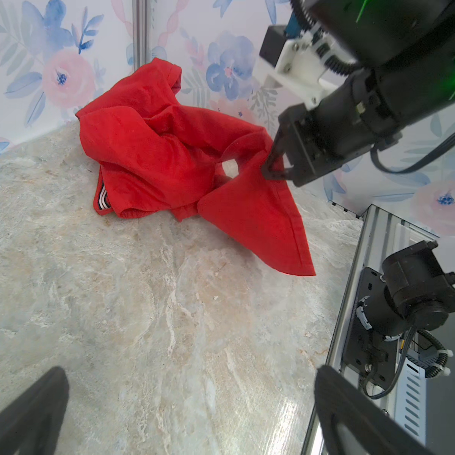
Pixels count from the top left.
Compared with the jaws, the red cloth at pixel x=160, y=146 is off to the left.
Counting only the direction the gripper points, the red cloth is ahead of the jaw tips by 41.5 centimeters.
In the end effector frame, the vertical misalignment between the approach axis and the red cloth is 1.0 centimeters up.
